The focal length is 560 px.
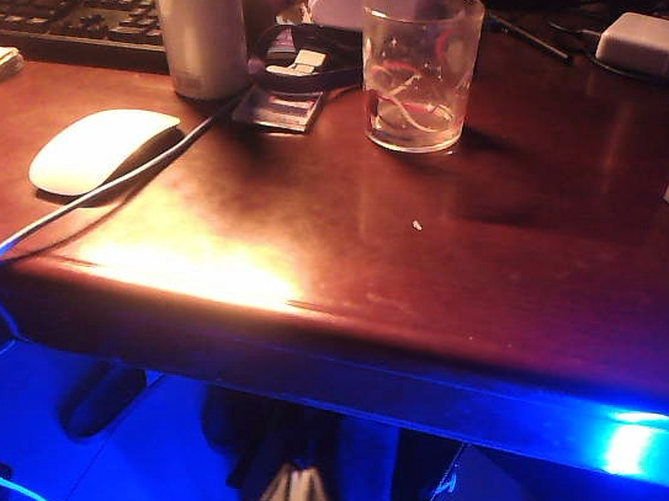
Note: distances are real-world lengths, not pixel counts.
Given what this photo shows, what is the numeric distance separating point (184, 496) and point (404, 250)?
85.3 cm

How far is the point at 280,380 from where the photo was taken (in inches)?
11.49

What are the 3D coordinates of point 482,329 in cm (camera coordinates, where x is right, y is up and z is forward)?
(7.1, -3.8, 26.6)

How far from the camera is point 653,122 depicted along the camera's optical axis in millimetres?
427

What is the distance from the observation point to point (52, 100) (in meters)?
0.470

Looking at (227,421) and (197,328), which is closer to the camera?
(197,328)

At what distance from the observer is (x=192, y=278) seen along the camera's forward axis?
297 millimetres

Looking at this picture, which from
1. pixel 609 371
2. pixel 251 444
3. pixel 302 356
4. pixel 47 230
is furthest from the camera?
pixel 251 444

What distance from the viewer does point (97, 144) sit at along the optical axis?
1.255 feet

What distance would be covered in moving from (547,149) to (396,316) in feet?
0.672

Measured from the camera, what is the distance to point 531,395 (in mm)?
250

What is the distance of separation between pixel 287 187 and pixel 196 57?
0.514 ft

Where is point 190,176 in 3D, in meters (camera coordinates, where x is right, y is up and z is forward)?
(-0.096, 0.049, 0.376)

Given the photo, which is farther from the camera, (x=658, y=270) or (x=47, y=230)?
(x=47, y=230)

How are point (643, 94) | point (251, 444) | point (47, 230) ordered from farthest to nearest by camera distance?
point (251, 444)
point (643, 94)
point (47, 230)

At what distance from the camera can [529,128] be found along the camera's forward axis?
42.3 cm

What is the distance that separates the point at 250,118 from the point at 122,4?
24.7 cm

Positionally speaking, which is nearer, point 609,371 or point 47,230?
point 609,371

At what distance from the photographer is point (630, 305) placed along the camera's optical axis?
0.276 metres

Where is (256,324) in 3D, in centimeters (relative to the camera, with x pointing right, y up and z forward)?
(-3.9, -3.7, 28.0)

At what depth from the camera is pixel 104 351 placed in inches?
12.57

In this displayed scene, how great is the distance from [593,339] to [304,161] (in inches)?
8.64

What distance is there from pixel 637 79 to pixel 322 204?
335 mm
